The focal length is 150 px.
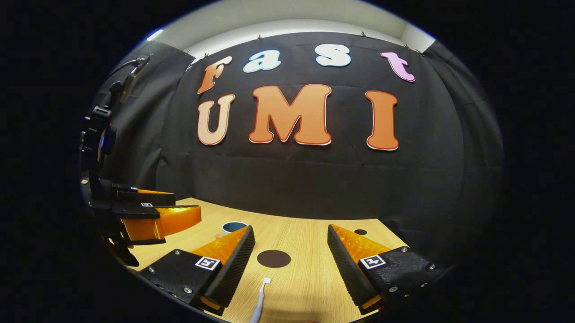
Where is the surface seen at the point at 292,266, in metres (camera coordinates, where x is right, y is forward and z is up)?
(0.010, 0.289, -0.299)

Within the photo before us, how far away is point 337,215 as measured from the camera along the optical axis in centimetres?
59.5

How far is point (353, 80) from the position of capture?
49.4 centimetres

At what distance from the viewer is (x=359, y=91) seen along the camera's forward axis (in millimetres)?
496

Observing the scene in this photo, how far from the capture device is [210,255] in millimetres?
76

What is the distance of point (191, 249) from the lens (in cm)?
28.0

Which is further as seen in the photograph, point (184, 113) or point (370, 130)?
point (184, 113)

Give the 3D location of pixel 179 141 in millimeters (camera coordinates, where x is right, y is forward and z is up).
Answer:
(-738, 755, 180)

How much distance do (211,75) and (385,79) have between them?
1.046m

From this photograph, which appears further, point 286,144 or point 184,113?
point 184,113

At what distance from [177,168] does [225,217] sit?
567mm

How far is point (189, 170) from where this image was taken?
2.557 ft

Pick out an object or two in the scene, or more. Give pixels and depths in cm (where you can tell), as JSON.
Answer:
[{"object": "white toothbrush", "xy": [259, 304]}, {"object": "coaster", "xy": [273, 258], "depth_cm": 31.7}, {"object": "cup", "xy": [233, 227]}]

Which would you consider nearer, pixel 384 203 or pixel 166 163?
pixel 384 203

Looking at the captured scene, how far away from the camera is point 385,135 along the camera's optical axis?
49.1cm

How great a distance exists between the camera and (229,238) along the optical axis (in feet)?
0.364

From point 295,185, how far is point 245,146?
31.2 cm

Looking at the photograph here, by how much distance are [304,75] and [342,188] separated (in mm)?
606
